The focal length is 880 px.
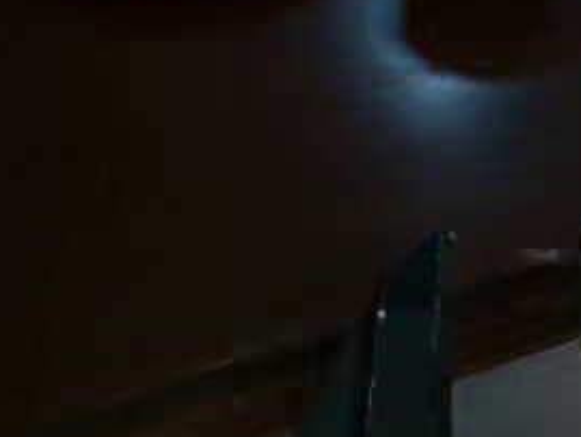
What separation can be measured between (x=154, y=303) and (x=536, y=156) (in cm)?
13.9

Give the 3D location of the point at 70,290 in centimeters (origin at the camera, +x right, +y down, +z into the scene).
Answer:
(-6.9, 2.2, 30.1)

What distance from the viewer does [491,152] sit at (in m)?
0.312

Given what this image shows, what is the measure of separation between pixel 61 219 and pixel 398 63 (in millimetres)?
143

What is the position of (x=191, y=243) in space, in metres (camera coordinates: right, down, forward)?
(-0.032, 0.008, 0.306)

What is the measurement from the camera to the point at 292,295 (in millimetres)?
281

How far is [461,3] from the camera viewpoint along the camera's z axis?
0.386 meters

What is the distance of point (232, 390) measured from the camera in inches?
10.97

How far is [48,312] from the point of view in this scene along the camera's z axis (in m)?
0.295

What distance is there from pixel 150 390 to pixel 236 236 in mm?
60

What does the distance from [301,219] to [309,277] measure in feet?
0.092

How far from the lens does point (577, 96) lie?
0.324 meters

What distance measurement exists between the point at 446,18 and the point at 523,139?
0.091 m

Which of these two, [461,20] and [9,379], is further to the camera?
[461,20]

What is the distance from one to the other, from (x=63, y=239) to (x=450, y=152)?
0.453ft

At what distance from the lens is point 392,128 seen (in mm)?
333

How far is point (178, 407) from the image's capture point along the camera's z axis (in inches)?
10.95

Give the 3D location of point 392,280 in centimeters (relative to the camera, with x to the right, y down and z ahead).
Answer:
(1.2, 0.7, 10.1)

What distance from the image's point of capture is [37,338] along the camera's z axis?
0.288m
